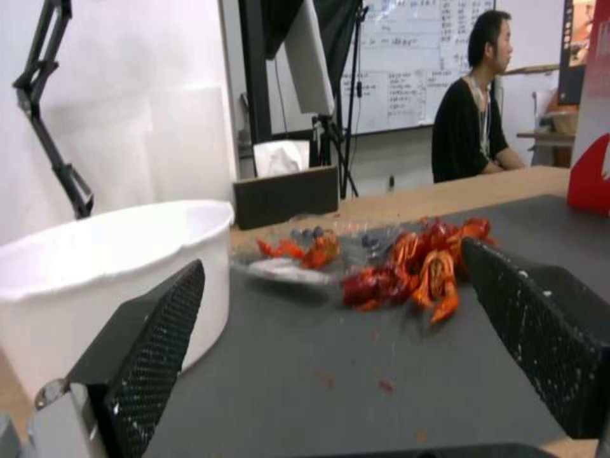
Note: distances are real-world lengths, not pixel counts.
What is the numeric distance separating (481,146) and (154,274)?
6.548 feet

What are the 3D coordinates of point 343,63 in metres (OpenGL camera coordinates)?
(0.168, 0.541, -1.321)

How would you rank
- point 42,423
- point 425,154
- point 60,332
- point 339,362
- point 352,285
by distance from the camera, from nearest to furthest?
1. point 42,423
2. point 60,332
3. point 339,362
4. point 352,285
5. point 425,154

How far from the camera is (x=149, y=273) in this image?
224mm

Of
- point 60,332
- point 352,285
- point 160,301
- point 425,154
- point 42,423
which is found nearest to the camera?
point 42,423

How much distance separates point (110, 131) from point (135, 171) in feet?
0.25

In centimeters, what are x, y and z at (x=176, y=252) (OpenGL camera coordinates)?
(-9.7, -1.2, -23.6)

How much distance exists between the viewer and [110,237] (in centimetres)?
38.5

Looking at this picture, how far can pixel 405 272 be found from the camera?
13.70 inches

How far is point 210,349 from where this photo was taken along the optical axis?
0.974 feet

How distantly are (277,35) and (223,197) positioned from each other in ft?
1.98

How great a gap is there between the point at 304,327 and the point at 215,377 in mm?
93

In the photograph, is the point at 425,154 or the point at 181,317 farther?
the point at 425,154

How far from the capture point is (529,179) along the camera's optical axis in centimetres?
76.7

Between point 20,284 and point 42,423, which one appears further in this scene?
point 20,284

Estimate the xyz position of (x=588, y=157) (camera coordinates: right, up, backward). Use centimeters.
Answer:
(47.5, 9.4, -51.1)

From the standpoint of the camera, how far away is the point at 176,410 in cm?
23.5

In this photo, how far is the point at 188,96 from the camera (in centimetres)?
65.2

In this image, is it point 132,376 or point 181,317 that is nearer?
point 132,376

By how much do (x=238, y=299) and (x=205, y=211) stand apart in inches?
3.60

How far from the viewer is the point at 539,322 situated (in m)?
0.08

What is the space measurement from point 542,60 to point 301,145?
3.31 meters

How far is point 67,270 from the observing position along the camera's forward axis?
13.50 inches
